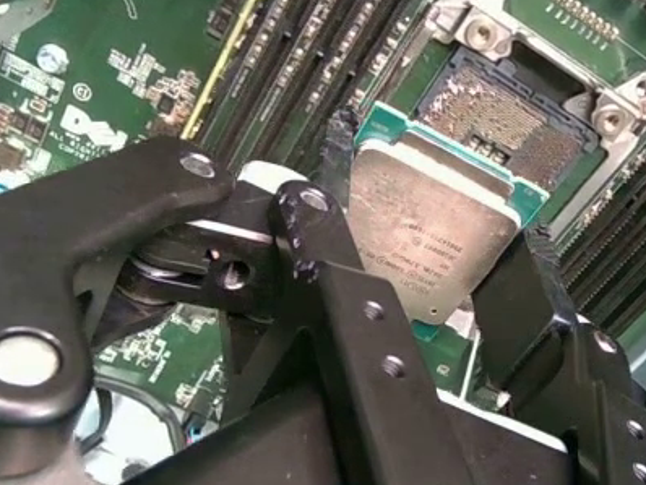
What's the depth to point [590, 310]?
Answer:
21.7 cm
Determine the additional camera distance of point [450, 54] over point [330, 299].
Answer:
9.2 cm
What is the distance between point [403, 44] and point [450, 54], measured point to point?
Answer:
1.3 cm
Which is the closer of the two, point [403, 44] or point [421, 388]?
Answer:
point [421, 388]
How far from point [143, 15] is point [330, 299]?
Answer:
12.8 cm
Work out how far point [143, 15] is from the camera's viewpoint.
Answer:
18.1 cm
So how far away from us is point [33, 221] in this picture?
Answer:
7.9 cm
